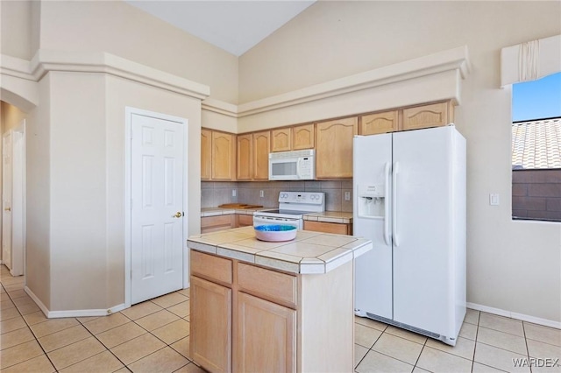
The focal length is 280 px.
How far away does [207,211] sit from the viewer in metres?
4.04

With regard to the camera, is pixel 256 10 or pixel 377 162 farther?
pixel 256 10

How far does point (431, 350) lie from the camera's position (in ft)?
7.25

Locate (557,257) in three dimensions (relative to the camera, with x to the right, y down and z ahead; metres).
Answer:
(2.50, 0.64, 2.54)

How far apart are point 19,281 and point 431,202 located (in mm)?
5127

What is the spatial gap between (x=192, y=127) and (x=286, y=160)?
1329 millimetres

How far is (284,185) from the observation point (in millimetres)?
4527

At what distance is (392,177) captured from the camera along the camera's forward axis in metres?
2.52

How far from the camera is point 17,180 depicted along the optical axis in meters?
3.82

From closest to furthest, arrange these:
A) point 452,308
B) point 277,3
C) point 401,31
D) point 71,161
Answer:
point 452,308, point 71,161, point 401,31, point 277,3

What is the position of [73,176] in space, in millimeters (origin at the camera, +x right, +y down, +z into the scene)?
(-2039, -99, 2768)

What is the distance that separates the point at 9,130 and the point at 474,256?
620 cm

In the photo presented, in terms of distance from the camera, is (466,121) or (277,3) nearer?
(466,121)

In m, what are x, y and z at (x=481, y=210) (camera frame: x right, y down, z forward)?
(2.07, 0.25, 2.89)

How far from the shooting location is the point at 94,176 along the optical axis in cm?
280

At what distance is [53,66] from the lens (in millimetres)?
2682

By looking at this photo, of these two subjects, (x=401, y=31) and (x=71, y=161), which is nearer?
(x=71, y=161)

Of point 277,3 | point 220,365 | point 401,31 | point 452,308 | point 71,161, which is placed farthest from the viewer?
point 277,3

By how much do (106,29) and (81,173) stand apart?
1719 millimetres

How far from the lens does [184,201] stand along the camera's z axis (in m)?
3.51

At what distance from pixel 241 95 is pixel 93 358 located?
4.18m

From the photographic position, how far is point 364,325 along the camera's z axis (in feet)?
8.59

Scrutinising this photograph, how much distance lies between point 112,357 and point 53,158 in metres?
1.93
